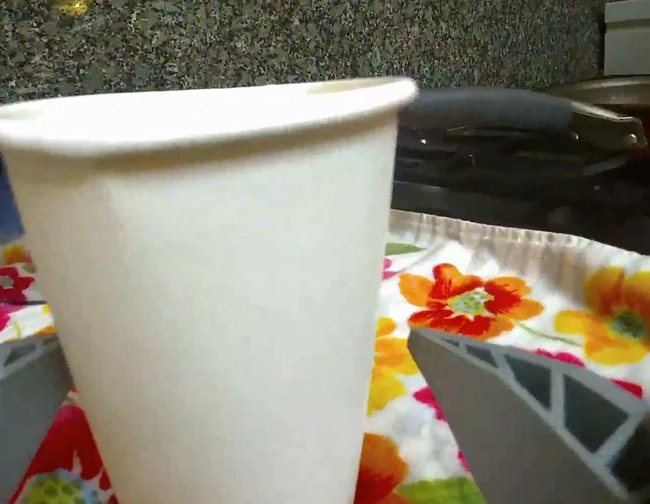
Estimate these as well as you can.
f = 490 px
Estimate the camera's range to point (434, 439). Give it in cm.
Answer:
15.3 cm.
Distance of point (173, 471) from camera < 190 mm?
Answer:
Yep.
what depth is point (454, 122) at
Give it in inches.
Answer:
9.5 in.
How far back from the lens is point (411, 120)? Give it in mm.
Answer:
227 mm.
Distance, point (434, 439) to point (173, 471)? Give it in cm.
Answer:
9.5 cm.
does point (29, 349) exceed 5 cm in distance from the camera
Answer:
Yep.
